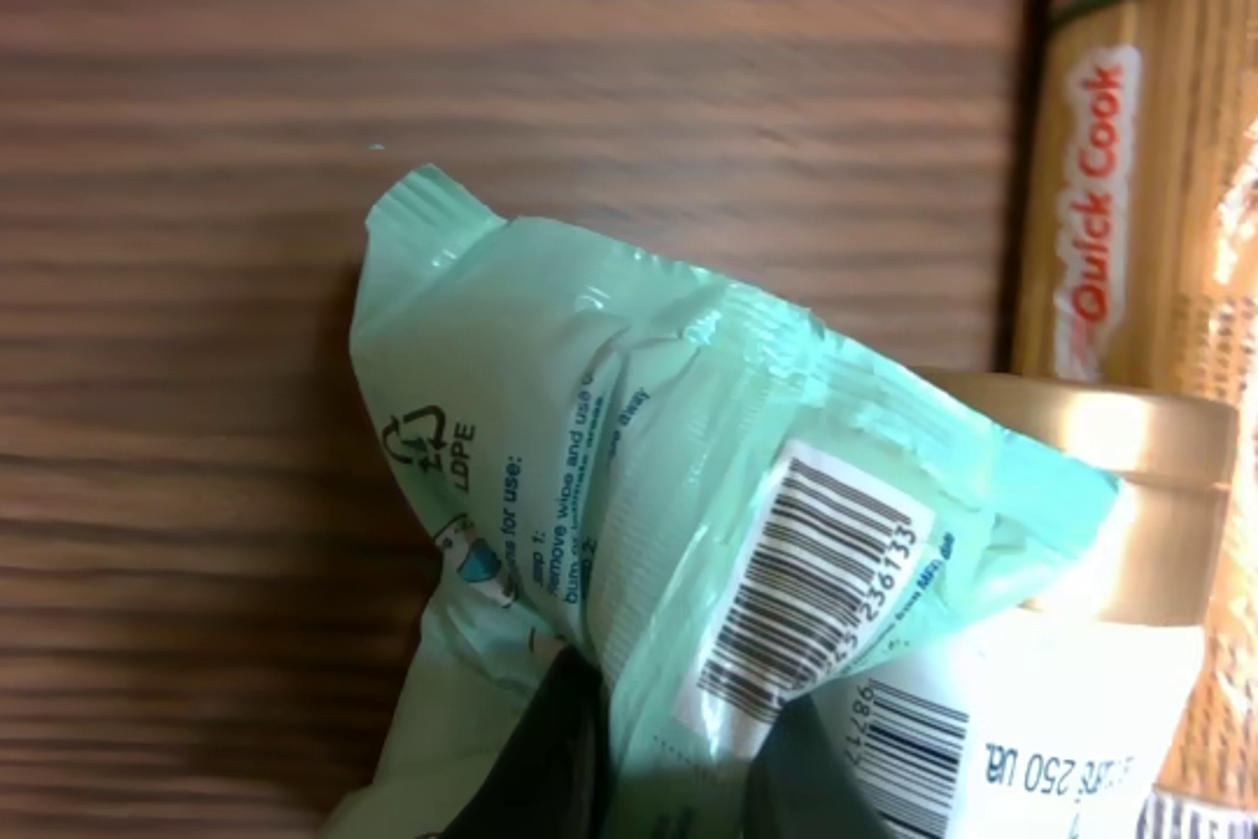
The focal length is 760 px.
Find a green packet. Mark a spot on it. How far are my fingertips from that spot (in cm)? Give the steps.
Where the fingertips would meet: at (645, 690), depth ≈ 9.5 cm
Green packet: at (714, 504), depth ≈ 7.2 cm
Forward = object depth − fingertip depth = 7.2 − 9.5 = -2.3 cm
Right of the fingertips ≈ 0.7 cm
Down from the fingertips ≈ -2.6 cm
Total distance = √(forward² + right² + down²) = √((-2.3)² + 0.7² + (-2.6)²) = 3.5 cm
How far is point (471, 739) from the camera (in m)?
0.097
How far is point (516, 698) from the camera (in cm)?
9.7
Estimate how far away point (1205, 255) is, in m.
0.113
